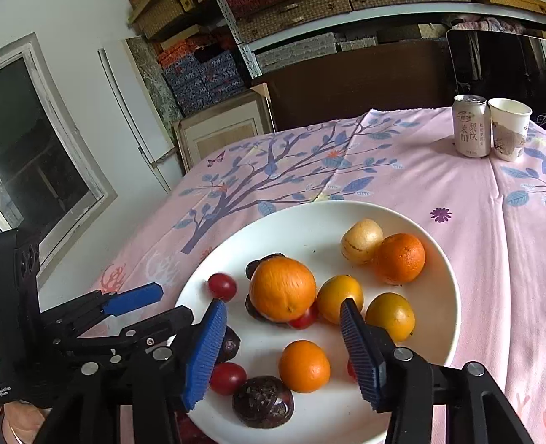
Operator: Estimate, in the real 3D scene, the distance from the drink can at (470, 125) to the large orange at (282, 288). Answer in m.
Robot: 0.354 m.
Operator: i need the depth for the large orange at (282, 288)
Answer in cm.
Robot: 16.8 cm.
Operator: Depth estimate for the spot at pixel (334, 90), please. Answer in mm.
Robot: 1046 mm.
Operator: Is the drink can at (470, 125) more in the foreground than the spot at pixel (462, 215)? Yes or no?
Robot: No.
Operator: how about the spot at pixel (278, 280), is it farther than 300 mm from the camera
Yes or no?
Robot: No.
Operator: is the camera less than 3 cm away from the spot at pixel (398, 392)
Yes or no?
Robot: No.
